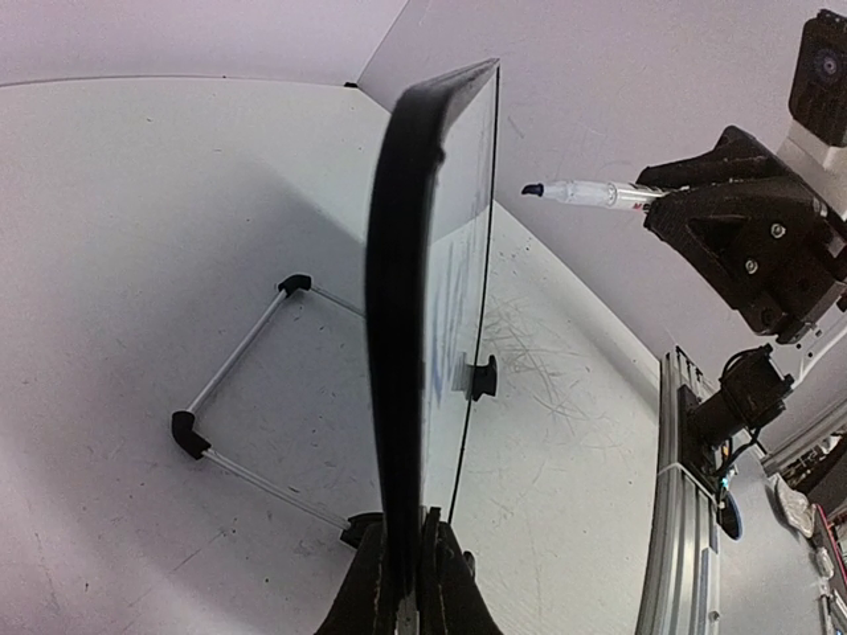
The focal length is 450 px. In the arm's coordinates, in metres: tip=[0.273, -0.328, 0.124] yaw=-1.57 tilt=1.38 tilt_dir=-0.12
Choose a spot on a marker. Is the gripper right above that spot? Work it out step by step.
Marker: at (572, 192)
Spot straight below the gripper: (266, 617)
Offset right in the picture: about 0.027 m
Offset up in the picture: about 0.100 m
Picture right, in the arm's axes = (cos(yaw), sin(yaw)) = (cos(-1.57), sin(-1.57)) = (0.001, -1.000)
Picture up, in the arm's axes = (-sin(yaw), cos(yaw)) = (1.000, 0.001)
Move = offset right * picture right + offset up * picture up = 0.027 * (0.001, -1.000) + 0.100 * (1.000, 0.001) = (0.100, -0.027) m
Target = tip + move = (0.273, -0.328) + (0.100, -0.027) = (0.373, -0.355) m
Distance to move = sqrt(0.100^2 + (-0.027)^2) = 0.104 m
Lined up (within 0.02 m)? 0.104 >= 0.02, so no
